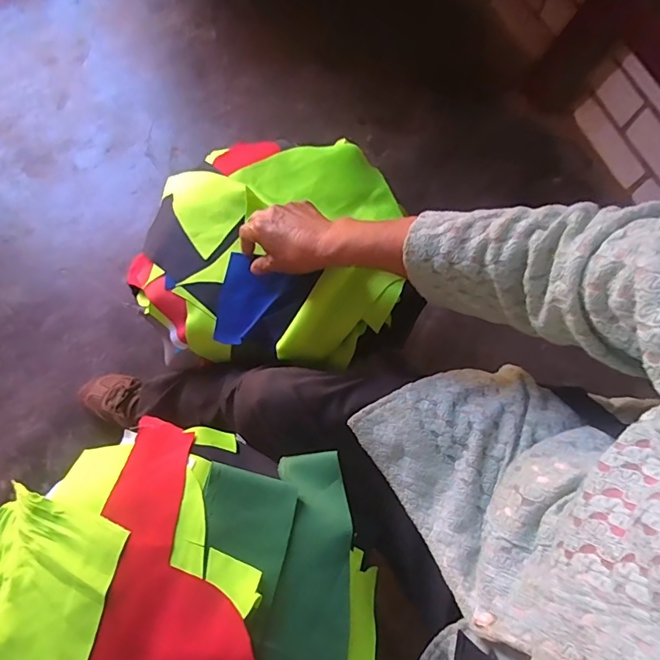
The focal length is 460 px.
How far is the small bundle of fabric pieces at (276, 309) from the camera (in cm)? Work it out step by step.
Edge pixels: (126, 279), (403, 279)
True size ≈ 35.1 cm
Size in pixels = 403 - 126 = 277 px
Depth = focal length × true size / size in pixels = 460 × 35.1 / 277 = 58.3 cm
